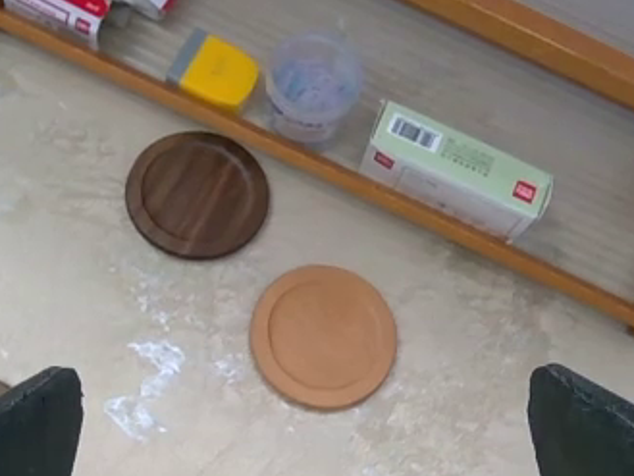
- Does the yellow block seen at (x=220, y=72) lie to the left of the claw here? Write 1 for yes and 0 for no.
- 1
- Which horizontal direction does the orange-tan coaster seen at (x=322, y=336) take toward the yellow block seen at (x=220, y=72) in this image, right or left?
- Left.
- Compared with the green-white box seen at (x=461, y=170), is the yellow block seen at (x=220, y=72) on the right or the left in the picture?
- Left.
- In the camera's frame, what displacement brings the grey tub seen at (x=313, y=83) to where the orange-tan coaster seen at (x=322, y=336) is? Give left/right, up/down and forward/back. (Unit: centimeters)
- 0.6cm to the right; 16.0cm down; 2.1cm back.
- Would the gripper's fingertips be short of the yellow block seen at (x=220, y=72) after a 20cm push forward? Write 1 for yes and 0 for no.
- 1
